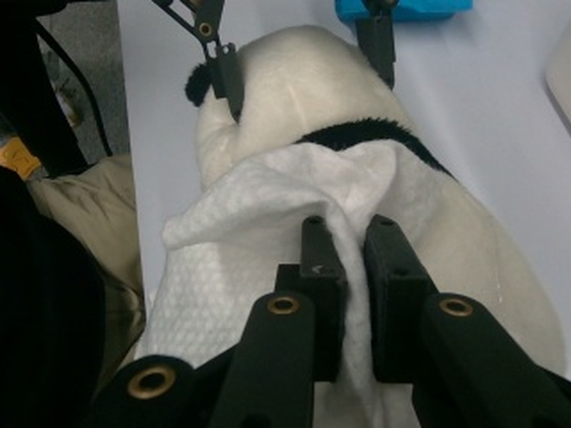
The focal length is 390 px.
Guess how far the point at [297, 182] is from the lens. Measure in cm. Around 10.8cm.
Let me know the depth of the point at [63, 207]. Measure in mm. Somewhere near 394mm.
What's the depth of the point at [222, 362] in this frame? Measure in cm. It's roughly 6.5cm from the lens.
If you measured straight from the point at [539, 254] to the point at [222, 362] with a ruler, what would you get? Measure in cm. I get 25.9cm.
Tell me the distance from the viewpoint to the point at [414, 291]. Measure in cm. Roughly 7.4cm from the viewpoint.
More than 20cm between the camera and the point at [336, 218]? No
